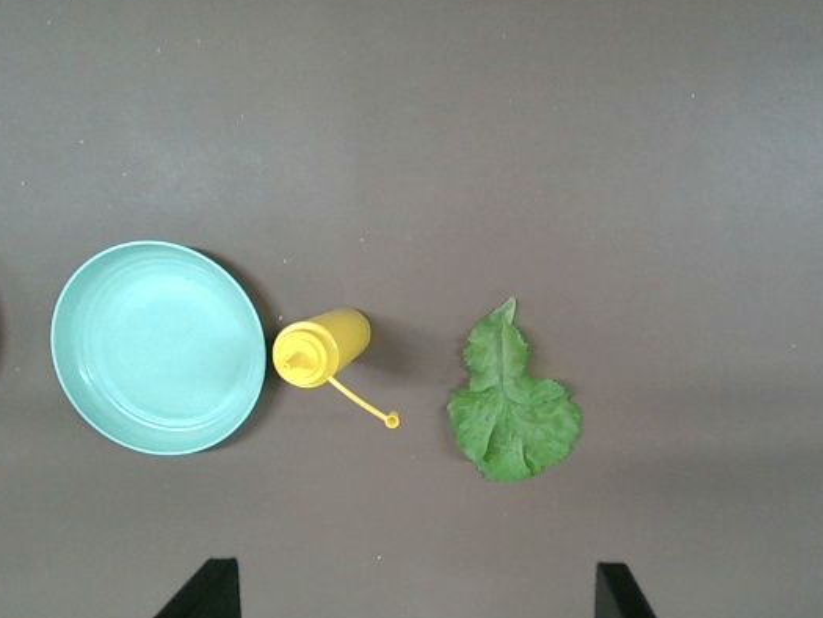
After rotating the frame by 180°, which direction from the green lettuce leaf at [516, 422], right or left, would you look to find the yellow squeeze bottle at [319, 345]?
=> right
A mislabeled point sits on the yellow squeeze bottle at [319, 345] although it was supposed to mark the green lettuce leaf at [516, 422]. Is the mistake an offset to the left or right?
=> left
